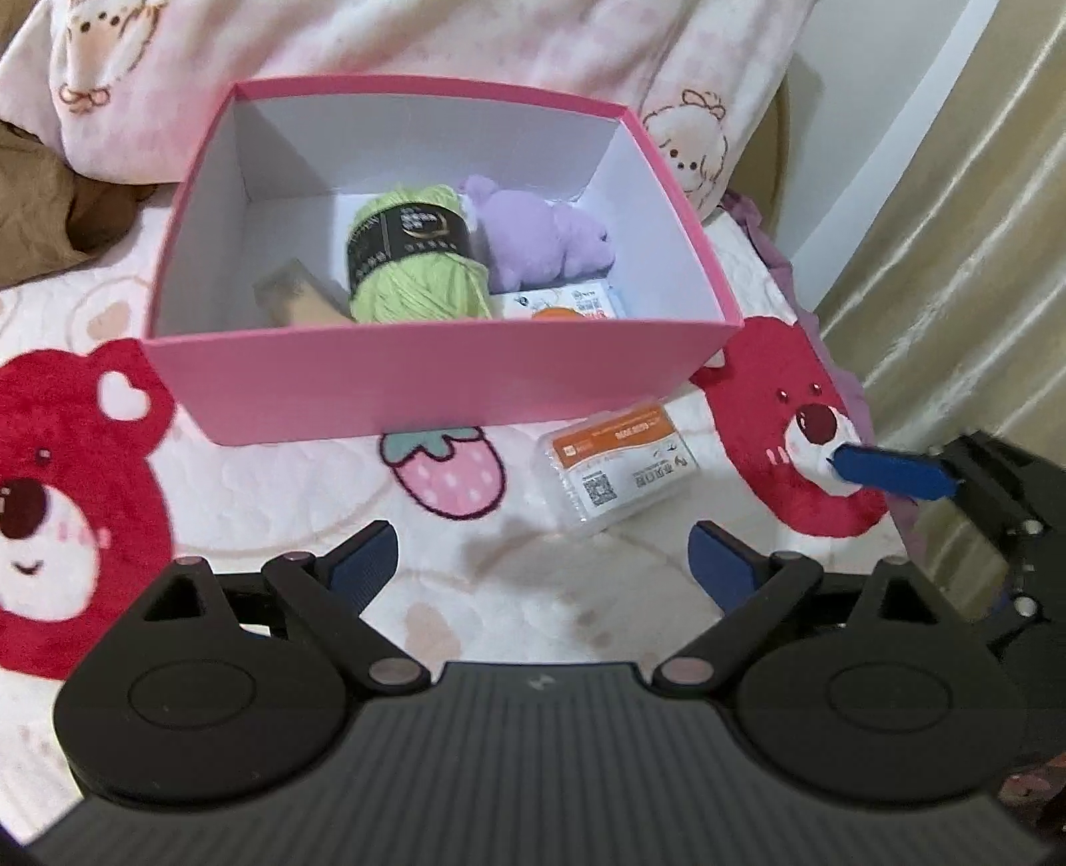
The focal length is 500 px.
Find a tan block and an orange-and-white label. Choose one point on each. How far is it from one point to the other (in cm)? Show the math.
Tan block: at (292, 300), depth ≈ 25.1 cm
Orange-and-white label: at (615, 462), depth ≈ 26.8 cm
Difference in the image plane ≈ 20.1 cm
Depth difference = 26.8 − 25.1 = 1.7 cm
Distance = √(difference in the image plane² + depth difference²) = √(20.1² + 1.7²) = 20.2 cm
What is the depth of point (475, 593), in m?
0.24
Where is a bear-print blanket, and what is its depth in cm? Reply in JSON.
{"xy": [466, 587], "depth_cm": 23.9}
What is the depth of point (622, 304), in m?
0.35
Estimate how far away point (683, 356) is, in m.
0.26
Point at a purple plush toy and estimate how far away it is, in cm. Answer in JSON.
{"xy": [539, 240], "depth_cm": 32.4}
